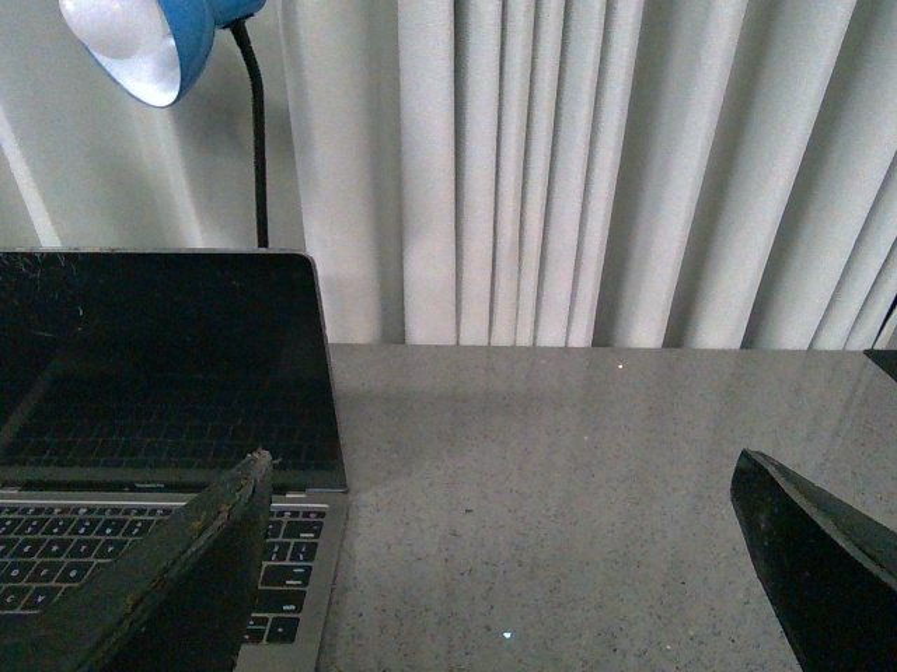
I need to line up with the laptop. How far sideways in millimetres? Answer in JSON. Positive means right.
Answer:
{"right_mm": -167}
Guess how far the laptop is from the lens. [millimetres] Answer in JSON.
Answer:
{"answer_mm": 358}
